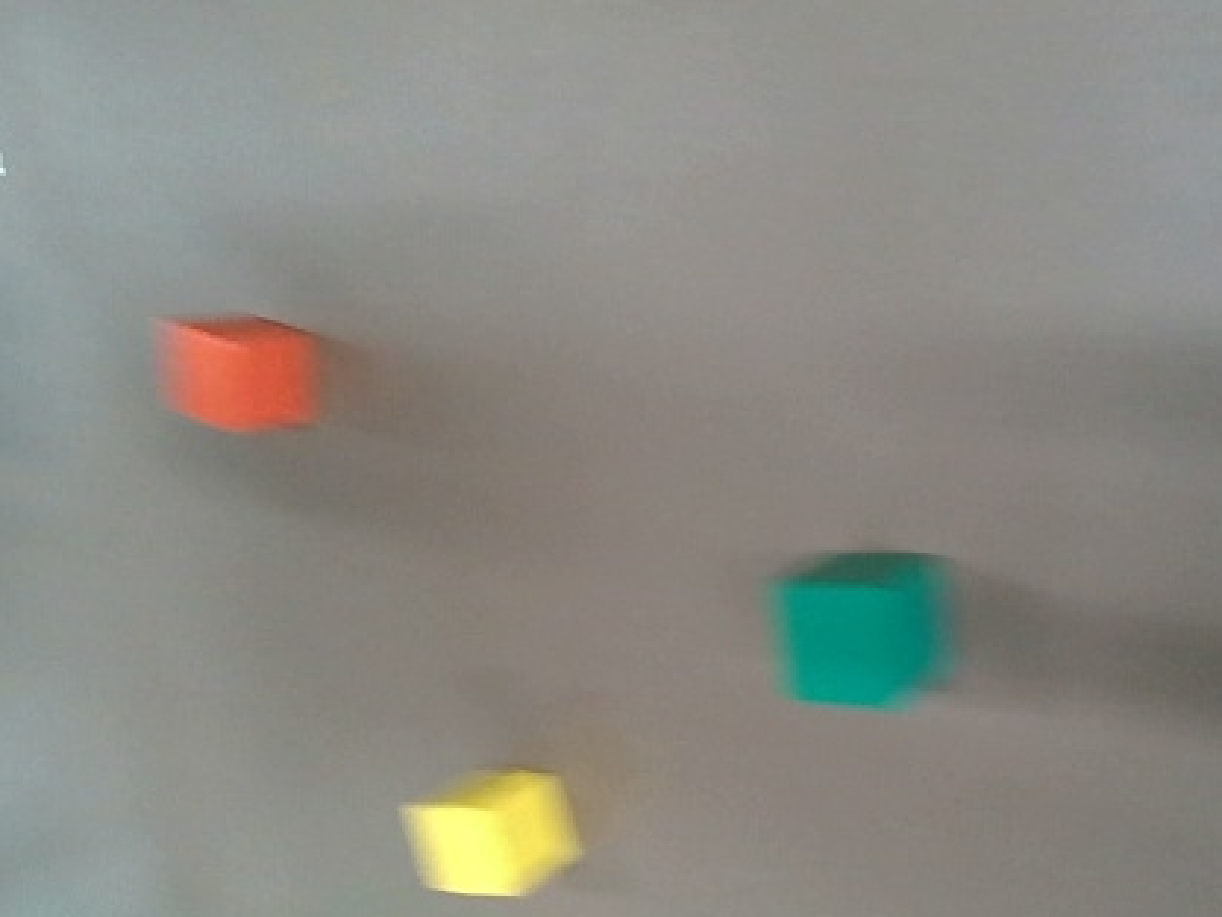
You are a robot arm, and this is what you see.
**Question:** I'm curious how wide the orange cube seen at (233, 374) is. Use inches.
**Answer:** 3.2 inches

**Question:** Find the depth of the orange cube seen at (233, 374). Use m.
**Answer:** 0.587 meters

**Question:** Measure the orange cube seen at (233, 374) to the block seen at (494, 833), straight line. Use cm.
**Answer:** 27.3 centimeters

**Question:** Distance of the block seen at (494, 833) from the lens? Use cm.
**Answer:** 57.5 centimeters

